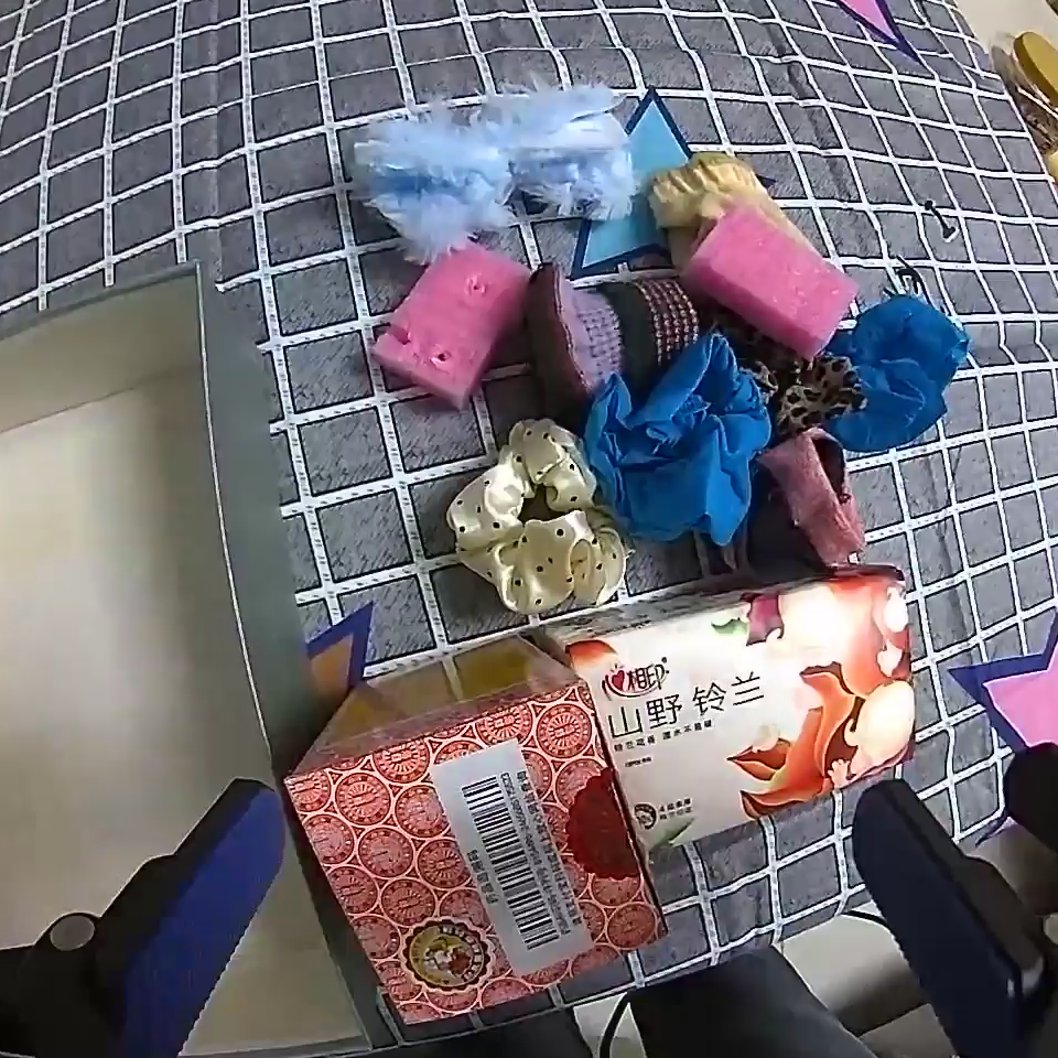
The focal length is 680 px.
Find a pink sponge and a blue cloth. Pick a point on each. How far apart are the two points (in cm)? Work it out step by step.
Pink sponge: at (751, 266), depth ≈ 25.6 cm
Blue cloth: at (671, 460), depth ≈ 25.0 cm
Offset in the image plane ≈ 9.6 cm
Depth offset = 25.6 - 25.0 = 0.6 cm
Total distance = √(offset in the image plane² + depth offset²) = √(9.6² + 0.6²) = 9.6 cm
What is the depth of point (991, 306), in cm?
34.6
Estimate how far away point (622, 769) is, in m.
0.244
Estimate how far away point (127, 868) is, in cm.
25.7
